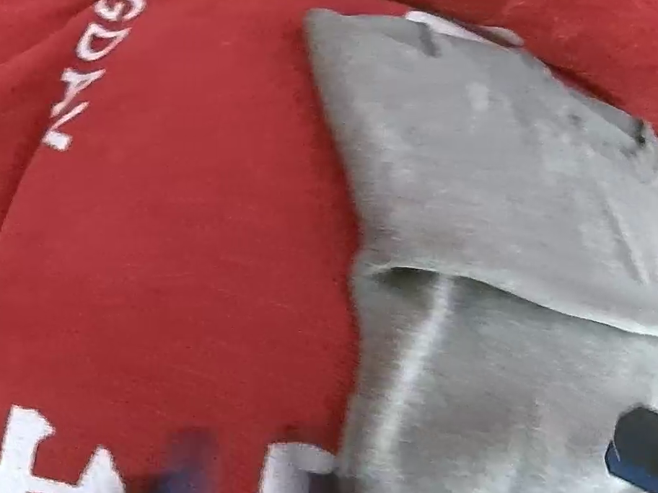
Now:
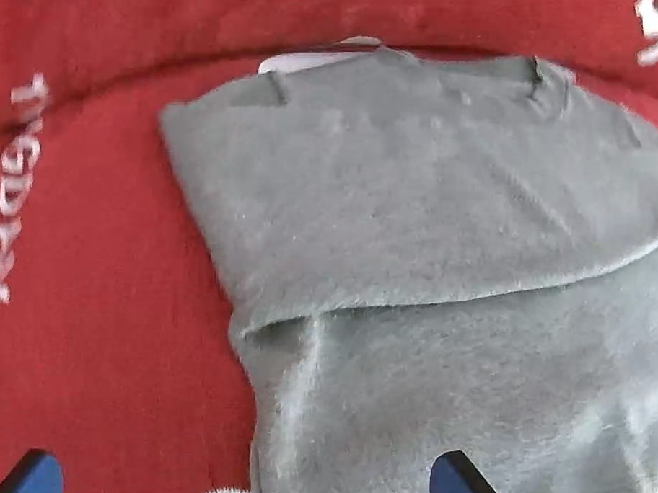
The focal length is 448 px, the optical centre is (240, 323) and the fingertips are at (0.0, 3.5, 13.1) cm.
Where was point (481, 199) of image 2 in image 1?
[591, 226]
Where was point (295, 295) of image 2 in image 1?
[439, 248]
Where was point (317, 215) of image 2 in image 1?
[460, 177]
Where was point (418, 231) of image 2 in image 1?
[541, 231]
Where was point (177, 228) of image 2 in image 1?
[303, 135]
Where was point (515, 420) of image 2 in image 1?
[581, 446]
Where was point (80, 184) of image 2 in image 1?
[189, 55]
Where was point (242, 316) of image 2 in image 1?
[385, 249]
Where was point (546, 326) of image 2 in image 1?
[616, 366]
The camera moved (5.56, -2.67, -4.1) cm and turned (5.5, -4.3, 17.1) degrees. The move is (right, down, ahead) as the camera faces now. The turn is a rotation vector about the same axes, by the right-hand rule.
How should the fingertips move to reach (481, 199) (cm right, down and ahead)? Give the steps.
In image 1: (591, 226)
Lens distortion: too large to triangulate
Depth by eye ~ 23.8 cm
Right of the camera ~ 14.7 cm
Down from the camera ~ -7.6 cm
From the fingertips = (right, down, depth) - fingertips = (14.7, -7.6, 23.8) - (0.0, 3.5, 13.1) = (14.7, -11.1, 10.7) cm
Would closing now pinch that exact spot? no
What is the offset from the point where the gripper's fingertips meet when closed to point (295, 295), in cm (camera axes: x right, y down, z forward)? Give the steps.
In image 1: (439, 248)
Lens distortion: large, but it mostly cancels out here
Corrected for the turn = (439, 248) rotated by (-5.5, 4.3, -17.1) degrees = (451, 228)
Shift in x = 451 - 295 = 156 px
Pixels from centre = 451 - 240 = 211 px
Depth = (focal length * move right - pixels from centre * move ahead) / shift = (448 * 5.56 - 211 * (-4.1)) / 156 = (2490.88 - (-865.1)) / 156 = 3355.98 / 156 = 21.5 cm
Right of the camera = (x - centre x) * depth / focal length = (295 - 240) * 21.5 / 448 = 2.6 cm
Down from the camera = (y - centre y) * depth / focal length = (295 - 323) * 21.5 / 448 = -1.3 cm
From the fingertips = (right, down, depth) - fingertips = (2.6, -1.3, 21.5) - (0.0, 3.5, 13.1) = (2.6, -4.8, 8.4) cm
Would closing now pinch that exact spot? no
